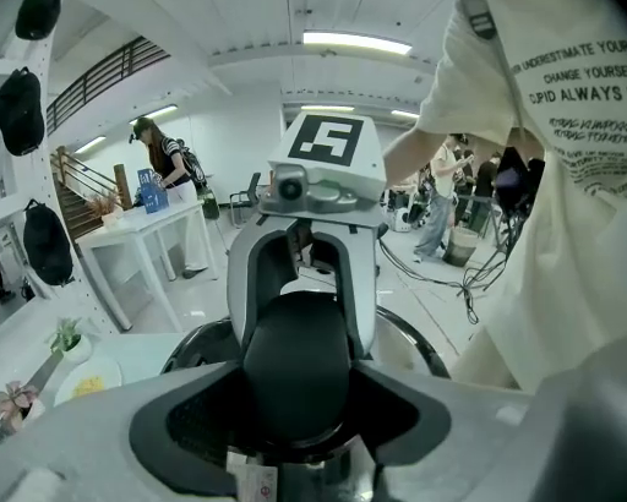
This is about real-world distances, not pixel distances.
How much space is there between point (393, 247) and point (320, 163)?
2533mm

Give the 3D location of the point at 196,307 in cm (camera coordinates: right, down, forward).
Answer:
(-95.0, 45.3, 128.7)

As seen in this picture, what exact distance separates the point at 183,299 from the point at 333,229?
1.738m

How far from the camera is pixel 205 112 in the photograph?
301.9cm

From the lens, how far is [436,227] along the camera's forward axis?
199.2cm

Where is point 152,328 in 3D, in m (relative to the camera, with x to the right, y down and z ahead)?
(-1.189, 0.556, 1.002)

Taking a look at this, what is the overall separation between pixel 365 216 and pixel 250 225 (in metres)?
0.091

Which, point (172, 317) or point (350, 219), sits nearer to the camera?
point (350, 219)

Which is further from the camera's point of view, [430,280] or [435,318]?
[430,280]

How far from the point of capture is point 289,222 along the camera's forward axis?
0.145 m

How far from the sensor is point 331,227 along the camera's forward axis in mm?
142

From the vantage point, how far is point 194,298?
1397 millimetres

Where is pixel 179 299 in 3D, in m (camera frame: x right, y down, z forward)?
(-1.185, 0.411, 1.358)

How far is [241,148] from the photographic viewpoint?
347.8cm

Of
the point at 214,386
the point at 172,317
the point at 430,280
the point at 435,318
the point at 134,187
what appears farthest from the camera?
the point at 134,187

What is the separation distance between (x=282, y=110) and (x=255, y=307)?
4816mm

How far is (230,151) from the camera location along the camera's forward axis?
11.268 feet

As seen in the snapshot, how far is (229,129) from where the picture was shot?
3276mm

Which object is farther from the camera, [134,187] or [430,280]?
[134,187]

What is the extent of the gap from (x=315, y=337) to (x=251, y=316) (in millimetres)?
46

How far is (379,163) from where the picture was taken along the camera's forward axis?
0.422 feet

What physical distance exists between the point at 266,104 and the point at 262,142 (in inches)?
32.50

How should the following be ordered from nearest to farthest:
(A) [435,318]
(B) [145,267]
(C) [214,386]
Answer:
1. (C) [214,386]
2. (B) [145,267]
3. (A) [435,318]
